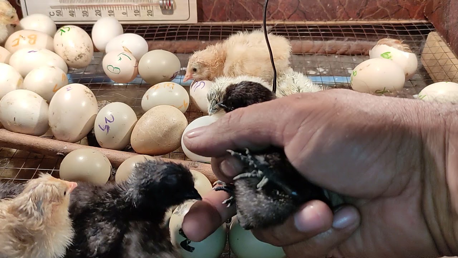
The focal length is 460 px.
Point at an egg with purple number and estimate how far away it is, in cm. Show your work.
Position in the image: (73, 112)
Opposite edges: (64, 141), (80, 84)
Size in pixels = sqrt((80 - 64)^2 + (141 - 84)^2) = 59 px
Real size ≈ 5.3 cm
Distance = focal length * real size / size in pixels = 460 * 5.3 / 59 = 41.3 cm
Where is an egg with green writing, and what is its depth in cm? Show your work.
Position in the image: (377, 76)
Opposite edges: (350, 77), (405, 76)
Size in pixels = sqrt((405 - 350)^2 + (77 - 76)^2) = 55 px
Real size ≈ 5.2 cm
Distance = focal length * real size / size in pixels = 460 * 5.2 / 55 = 43.5 cm
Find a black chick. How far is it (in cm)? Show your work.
Position in the image: (264, 173)
Opposite edges: (239, 82), (278, 224)
Size in pixels = sqrt((278 - 239)^2 + (224 - 82)^2) = 147 px
Real size ≈ 9.0 cm
Distance = focal length * real size / size in pixels = 460 * 9.0 / 147 = 28.2 cm
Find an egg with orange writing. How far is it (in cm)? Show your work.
Position in the image: (166, 96)
Opposite edges: (142, 98), (189, 96)
Size in pixels = sqrt((189 - 142)^2 + (98 - 96)^2) = 47 px
Real size ≈ 4.5 cm
Distance = focal length * real size / size in pixels = 460 * 4.5 / 47 = 44.0 cm
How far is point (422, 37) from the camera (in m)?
0.556
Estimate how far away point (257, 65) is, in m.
0.441
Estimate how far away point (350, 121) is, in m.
0.280
